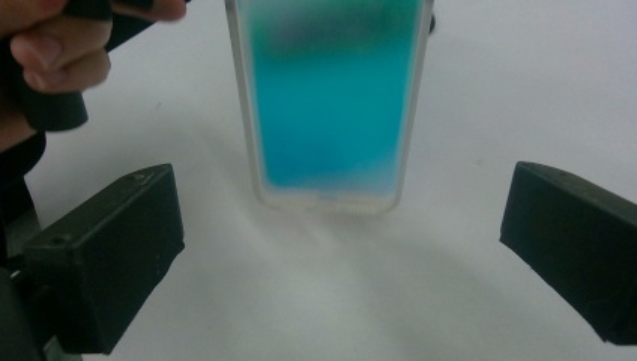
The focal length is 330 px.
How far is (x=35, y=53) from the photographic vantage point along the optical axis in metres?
0.132

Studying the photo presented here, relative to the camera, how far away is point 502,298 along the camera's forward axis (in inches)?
6.11

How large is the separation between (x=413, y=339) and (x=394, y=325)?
0.035ft

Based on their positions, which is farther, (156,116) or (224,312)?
(156,116)

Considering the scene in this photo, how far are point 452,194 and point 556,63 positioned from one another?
0.425 ft

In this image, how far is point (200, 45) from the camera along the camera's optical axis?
0.348m

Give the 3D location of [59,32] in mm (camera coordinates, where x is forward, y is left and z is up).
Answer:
(133, 106, 60)

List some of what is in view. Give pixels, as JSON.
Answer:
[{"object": "case", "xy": [331, 98]}]

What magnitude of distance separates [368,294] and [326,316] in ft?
0.082

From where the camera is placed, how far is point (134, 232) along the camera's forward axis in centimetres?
6.9

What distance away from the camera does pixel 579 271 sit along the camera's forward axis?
0.071 meters

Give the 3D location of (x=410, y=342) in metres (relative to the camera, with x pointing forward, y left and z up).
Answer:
(0.155, -0.044, -0.077)

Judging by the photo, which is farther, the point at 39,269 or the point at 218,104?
the point at 218,104

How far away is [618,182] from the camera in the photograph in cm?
17.2

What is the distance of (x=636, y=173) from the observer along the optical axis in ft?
0.564

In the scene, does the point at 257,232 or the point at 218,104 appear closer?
the point at 257,232

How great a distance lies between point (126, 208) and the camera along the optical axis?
0.221 ft
